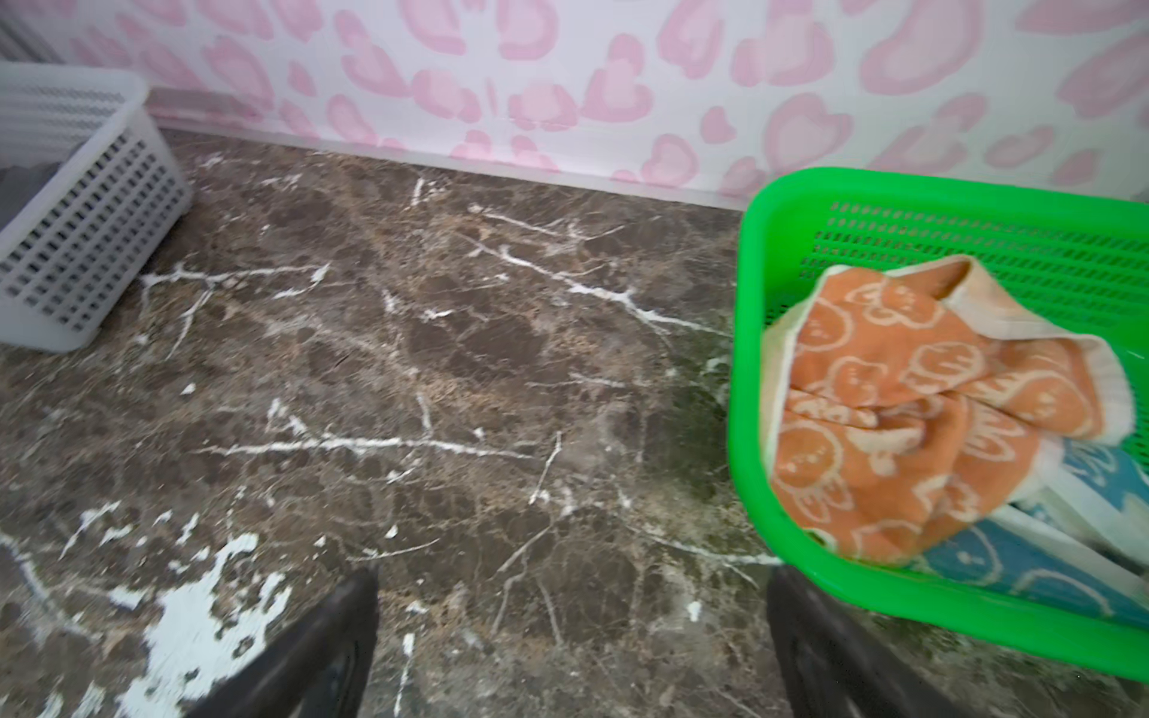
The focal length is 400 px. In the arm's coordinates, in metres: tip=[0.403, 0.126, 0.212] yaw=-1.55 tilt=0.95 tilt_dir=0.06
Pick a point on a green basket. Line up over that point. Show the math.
Green basket: pixel (746, 384)
Going straight down, the gripper lands at: (585, 584)
Gap right in the picture ~ 0.094 m
Gap up in the picture ~ 0.091 m
Picture right, in the arm's axes = (cos(yaw), sin(yaw)) = (cos(-1.55), sin(-1.55)) = (0.021, -1.000)
Picture up, in the arm's axes = (-sin(yaw), cos(yaw)) = (1.000, 0.021)
Move = gap right * picture right + gap up * picture up = 0.094 * (0.021, -1.000) + 0.091 * (1.000, 0.021) = (0.093, -0.092) m
Goal = tip + move = (0.403, 0.126) + (0.093, -0.092) = (0.496, 0.034) m
Distance to move = sqrt(0.093**2 + (-0.092)**2) = 0.131 m
Lined up to begin with (within 0.02 m)? 0.131 >= 0.02, so no
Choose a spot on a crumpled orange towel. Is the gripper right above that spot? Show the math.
Crumpled orange towel: pixel (902, 405)
Going straight down, the gripper lands at: (585, 584)
Gap right in the picture ~ 0.217 m
Gap up in the picture ~ 0.098 m
Picture right, in the arm's axes = (cos(yaw), sin(yaw)) = (cos(-1.55), sin(-1.55)) = (0.021, -1.000)
Picture up, in the arm's axes = (-sin(yaw), cos(yaw)) = (1.000, 0.021)
Move = gap right * picture right + gap up * picture up = 0.217 * (0.021, -1.000) + 0.098 * (1.000, 0.021) = (0.103, -0.215) m
Goal = tip + move = (0.403, 0.126) + (0.103, -0.215) = (0.506, -0.089) m
Distance to move = sqrt(0.103**2 + (-0.215)**2) = 0.238 m
Lined up (within 0.02 m)? 0.238 >= 0.02, so no
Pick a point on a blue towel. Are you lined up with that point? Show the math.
Blue towel: pixel (1024, 572)
Going straight down, the gripper lands at: (585, 584)
Gap right in the picture ~ 0.264 m
Gap up in the picture ~ 0.003 m
Picture right, in the arm's axes = (cos(yaw), sin(yaw)) = (cos(-1.55), sin(-1.55)) = (0.021, -1.000)
Picture up, in the arm's axes = (-sin(yaw), cos(yaw)) = (1.000, 0.021)
Move = gap right * picture right + gap up * picture up = 0.264 * (0.021, -1.000) + 0.003 * (1.000, 0.021) = (0.009, -0.264) m
Goal = tip + move = (0.403, 0.126) + (0.009, -0.264) = (0.412, -0.138) m
Distance to move = sqrt(0.009**2 + (-0.264)**2) = 0.264 m
Lined up (within 0.02 m)? 0.264 >= 0.02, so no
